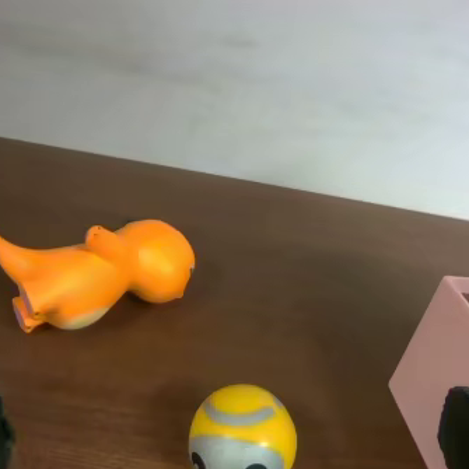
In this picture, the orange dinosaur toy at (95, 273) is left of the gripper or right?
left
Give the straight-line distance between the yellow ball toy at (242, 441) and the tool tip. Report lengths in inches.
5.6 inches
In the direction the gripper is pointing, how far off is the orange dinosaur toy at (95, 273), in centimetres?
20.8 centimetres
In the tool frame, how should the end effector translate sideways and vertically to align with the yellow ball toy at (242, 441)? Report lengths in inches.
right by 0.3 inches, then down by 4.4 inches
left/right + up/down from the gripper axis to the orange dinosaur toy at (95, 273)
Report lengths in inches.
left by 3.7 inches, then down by 3.2 inches
